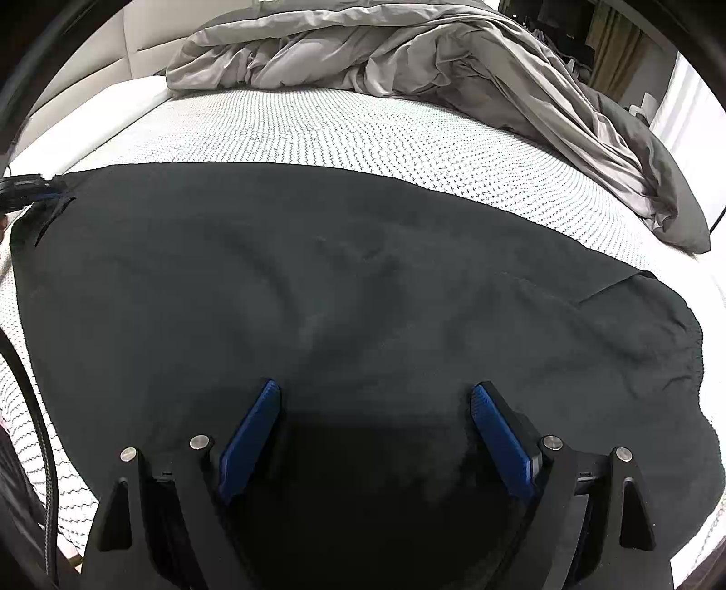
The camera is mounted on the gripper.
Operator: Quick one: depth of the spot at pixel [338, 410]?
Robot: 113 millimeters
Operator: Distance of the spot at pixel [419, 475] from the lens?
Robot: 105 millimeters
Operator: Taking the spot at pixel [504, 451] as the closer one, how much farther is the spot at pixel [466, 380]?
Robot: 46 millimeters
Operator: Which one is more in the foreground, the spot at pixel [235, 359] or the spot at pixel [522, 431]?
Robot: The spot at pixel [522, 431]
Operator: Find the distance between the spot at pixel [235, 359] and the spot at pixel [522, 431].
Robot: 125 millimeters
